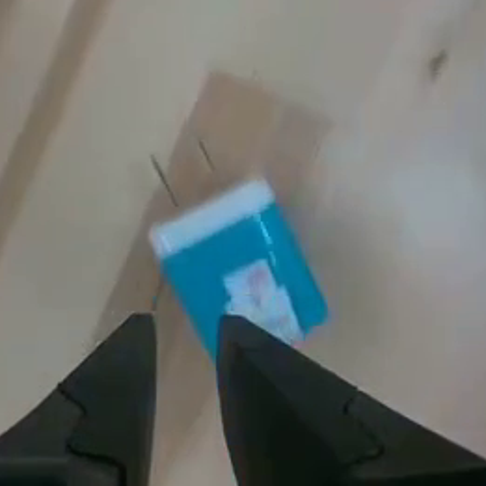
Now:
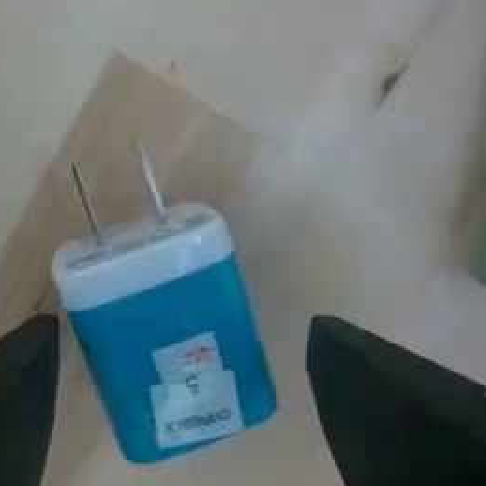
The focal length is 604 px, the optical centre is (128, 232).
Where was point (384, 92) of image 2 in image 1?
[433, 70]
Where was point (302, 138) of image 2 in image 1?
[367, 114]
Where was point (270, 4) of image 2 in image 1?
[327, 15]
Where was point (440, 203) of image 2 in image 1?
out of view
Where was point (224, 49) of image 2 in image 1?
[294, 54]
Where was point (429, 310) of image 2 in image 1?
out of view
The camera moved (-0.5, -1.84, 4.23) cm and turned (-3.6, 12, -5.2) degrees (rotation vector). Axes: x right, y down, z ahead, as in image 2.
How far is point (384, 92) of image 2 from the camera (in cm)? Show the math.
Same point in image 1: (433, 70)
Lens distortion: small
Without the rotation = (433, 70) rotated by (3.6, -12, 5.2) degrees = (305, 65)
Disparity in x = 305 − 384 = -79 px
Pixels from centre = 305 − 128 = 177 px
Depth = (focal length × move right − pixels from centre × move ahead) ÷ disparity = (604 × (-0.5) − 177 × 4.23) ÷ (-79) = (-302 − 748.71) ÷ (-79) = -1050.71 ÷ (-79) = 13.3 cm
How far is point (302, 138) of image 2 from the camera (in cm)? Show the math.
Same point in image 1: (367, 114)
Lens distortion: small
Without the rotation = (367, 114) rotated by (3.6, -12, 5.2) degrees = (243, 98)
Disparity in x = 243 − 302 = -59 px
Pixels from centre = 243 − 128 = 115 px
Depth = (focal length × move right − pixels from centre × move ahead) ÷ disparity = (604 × (-0.5) − 115 × 4.23) ÷ (-59) = (-302 − 486.45) ÷ (-59) = -788.45 ÷ (-59) = 13.4 cm
